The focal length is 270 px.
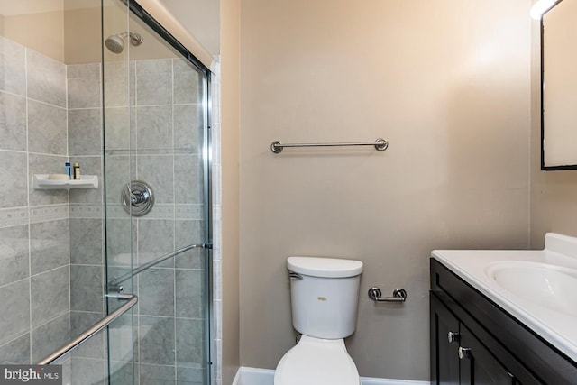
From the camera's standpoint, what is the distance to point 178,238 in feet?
4.51

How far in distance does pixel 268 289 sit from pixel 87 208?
3.31 feet

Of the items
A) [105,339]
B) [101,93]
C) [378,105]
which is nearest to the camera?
[105,339]

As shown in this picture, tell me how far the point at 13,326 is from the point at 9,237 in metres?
0.41

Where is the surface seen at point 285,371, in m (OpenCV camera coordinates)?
(-0.01, 0.73, 1.10)

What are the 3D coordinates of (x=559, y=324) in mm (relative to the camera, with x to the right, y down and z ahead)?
(632, 307, 629)

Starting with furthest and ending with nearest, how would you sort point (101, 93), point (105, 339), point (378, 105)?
point (378, 105)
point (101, 93)
point (105, 339)

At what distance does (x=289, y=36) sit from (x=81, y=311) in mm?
1773

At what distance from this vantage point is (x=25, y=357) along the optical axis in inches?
43.7

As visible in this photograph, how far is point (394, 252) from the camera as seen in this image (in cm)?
148

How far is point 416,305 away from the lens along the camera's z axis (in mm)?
1471

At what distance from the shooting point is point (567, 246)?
112 centimetres

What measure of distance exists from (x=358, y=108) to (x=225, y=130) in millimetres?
724

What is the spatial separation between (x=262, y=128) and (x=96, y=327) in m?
1.16

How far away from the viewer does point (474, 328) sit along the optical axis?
0.94 metres

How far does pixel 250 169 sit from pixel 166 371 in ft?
3.61

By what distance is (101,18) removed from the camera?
101 cm

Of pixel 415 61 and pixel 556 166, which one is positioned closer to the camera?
pixel 556 166

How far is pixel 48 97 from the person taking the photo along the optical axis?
136cm

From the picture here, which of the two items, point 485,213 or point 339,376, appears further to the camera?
point 485,213

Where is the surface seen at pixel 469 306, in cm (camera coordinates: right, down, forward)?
(65, 41, 97)

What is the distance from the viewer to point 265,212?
1563 mm

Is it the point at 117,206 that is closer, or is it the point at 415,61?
the point at 117,206
